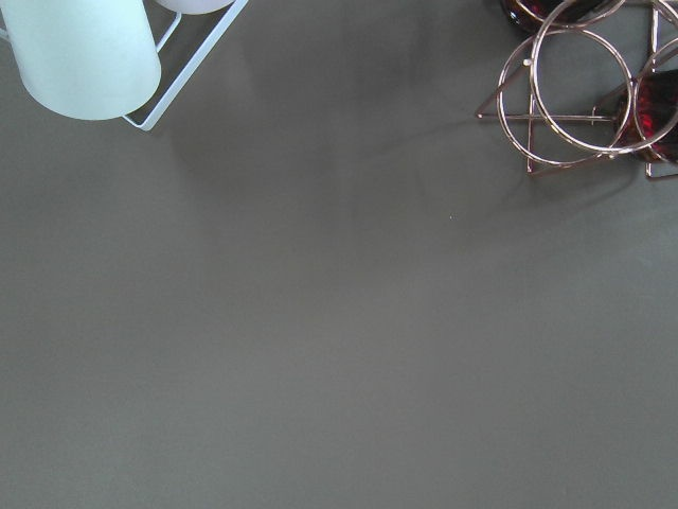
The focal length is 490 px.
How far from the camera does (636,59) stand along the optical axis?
0.371 meters

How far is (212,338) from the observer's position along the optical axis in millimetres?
385

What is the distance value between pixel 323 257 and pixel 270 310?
0.192 ft

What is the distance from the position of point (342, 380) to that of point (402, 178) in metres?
0.163

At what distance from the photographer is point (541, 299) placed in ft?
1.249

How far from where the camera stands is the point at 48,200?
38.0 centimetres

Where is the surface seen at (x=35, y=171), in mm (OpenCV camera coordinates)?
(-234, -66, 379)

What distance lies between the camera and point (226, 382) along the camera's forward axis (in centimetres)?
38.7

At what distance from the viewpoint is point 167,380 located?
38.7 cm

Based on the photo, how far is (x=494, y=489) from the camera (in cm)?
39.0

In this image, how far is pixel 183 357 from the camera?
0.386m

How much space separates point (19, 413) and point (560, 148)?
471 mm

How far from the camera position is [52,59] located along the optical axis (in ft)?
0.816

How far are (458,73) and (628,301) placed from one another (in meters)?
0.219

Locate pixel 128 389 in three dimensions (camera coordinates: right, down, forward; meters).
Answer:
(-0.166, 0.104, 0.388)

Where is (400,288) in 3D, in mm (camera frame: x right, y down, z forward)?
(48, 24, 382)

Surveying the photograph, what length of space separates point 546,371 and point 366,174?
208 millimetres

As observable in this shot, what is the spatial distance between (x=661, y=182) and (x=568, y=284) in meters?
0.105
